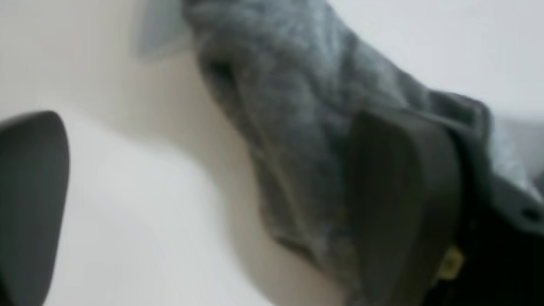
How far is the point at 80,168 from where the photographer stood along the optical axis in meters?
0.138

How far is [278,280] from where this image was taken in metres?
0.153

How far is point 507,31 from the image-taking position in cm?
14.3

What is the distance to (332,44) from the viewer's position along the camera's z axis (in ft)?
0.425

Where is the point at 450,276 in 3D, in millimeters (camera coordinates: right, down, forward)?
(29, 21, 83)

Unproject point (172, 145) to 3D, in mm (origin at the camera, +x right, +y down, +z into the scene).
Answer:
(-30, -2, 140)

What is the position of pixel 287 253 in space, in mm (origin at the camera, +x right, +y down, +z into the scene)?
(4, 32, 151)

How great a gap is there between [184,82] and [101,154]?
33 mm

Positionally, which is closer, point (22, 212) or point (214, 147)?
point (22, 212)

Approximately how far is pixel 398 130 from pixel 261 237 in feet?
0.241

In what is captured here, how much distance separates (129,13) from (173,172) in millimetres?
47

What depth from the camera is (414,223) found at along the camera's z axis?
8.0cm

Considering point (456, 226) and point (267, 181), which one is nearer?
point (456, 226)

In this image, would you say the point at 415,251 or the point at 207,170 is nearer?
the point at 415,251

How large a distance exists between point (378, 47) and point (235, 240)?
0.071 m

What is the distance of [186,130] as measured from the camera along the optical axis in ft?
0.458

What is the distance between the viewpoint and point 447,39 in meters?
0.142

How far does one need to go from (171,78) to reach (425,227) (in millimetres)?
84

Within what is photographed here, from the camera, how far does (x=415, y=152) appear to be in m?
0.081

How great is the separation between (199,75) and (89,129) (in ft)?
0.117

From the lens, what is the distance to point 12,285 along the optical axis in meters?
0.079
